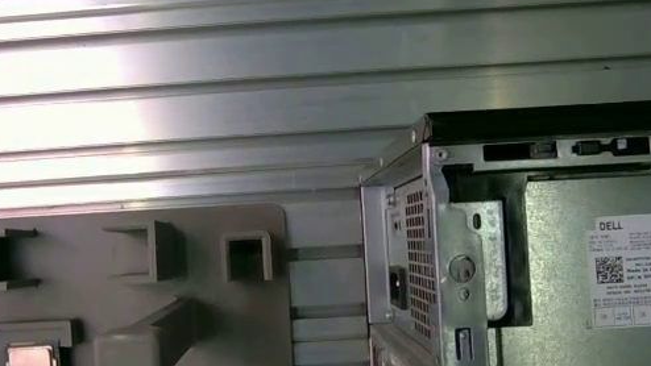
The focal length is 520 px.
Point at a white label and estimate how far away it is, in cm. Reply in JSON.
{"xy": [635, 252], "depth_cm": 19.6}
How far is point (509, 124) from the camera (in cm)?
18.7
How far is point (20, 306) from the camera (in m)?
0.36
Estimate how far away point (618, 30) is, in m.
0.36
